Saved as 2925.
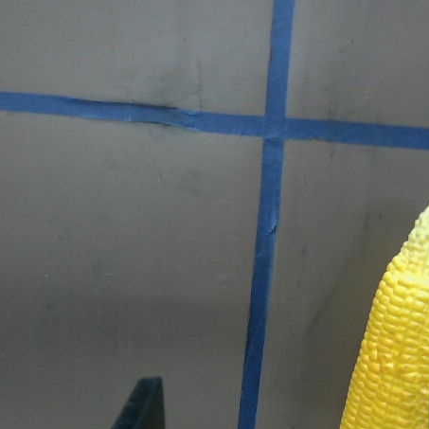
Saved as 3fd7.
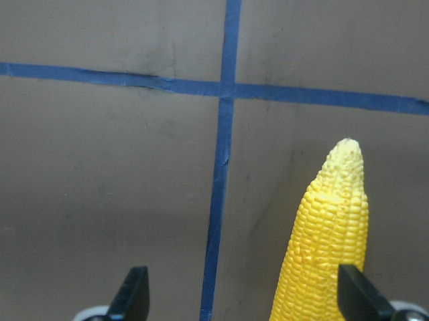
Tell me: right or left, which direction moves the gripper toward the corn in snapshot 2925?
right
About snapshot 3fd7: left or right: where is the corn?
right
